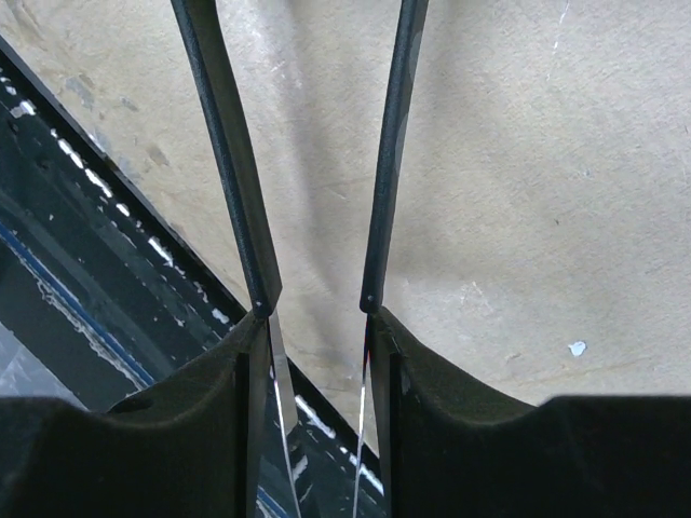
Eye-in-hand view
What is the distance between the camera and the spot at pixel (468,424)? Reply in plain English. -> The spot at pixel (468,424) sits 4.6 cm from the camera.
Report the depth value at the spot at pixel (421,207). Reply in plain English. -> The spot at pixel (421,207) has a depth from the camera of 15.2 cm.
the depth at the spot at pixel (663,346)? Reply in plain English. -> In this image, the depth of the spot at pixel (663,346) is roughly 15.1 cm.
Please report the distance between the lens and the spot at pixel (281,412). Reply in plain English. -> Measured from the camera, the spot at pixel (281,412) is 19.6 cm away.
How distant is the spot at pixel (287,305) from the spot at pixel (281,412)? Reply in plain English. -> The spot at pixel (281,412) and the spot at pixel (287,305) are 4.9 cm apart.
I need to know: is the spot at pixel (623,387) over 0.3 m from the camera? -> No.
